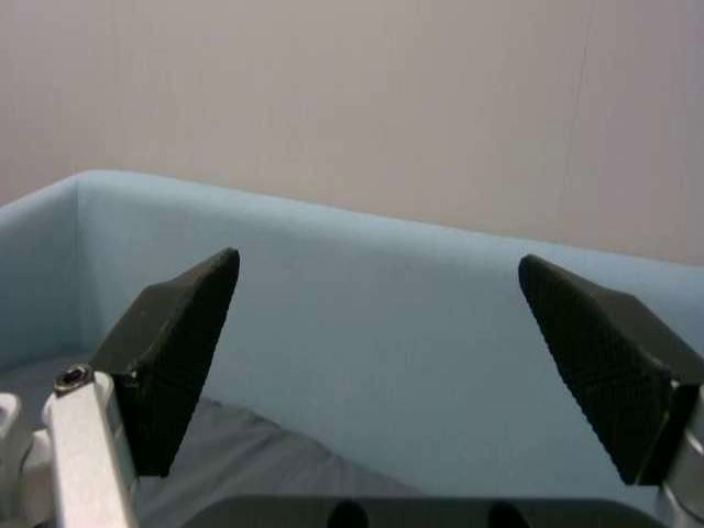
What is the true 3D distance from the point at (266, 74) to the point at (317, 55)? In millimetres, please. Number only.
87
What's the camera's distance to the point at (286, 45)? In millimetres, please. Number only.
553
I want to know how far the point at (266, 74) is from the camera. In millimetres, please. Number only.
575
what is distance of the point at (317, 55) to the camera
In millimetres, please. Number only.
553
